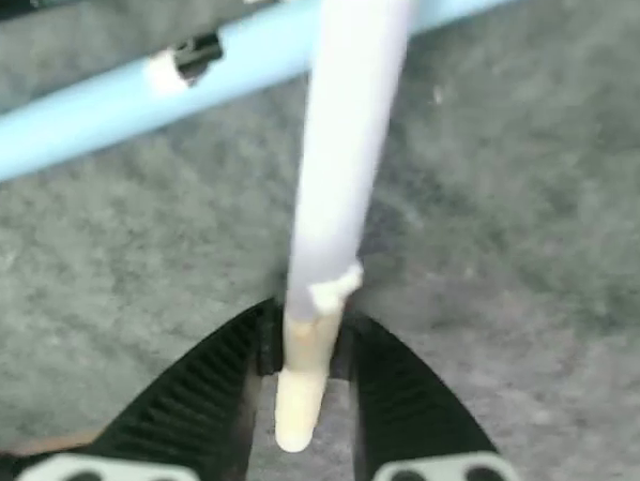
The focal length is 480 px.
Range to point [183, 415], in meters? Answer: Approximately 0.090 meters.
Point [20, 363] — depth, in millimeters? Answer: Approximately 163 millimeters.
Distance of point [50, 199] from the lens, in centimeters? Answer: Approximately 12.0 centimeters.
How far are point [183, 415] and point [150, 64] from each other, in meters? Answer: Approximately 0.067 meters.
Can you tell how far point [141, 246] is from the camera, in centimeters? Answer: Approximately 12.6 centimeters.
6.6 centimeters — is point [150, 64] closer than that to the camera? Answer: No.
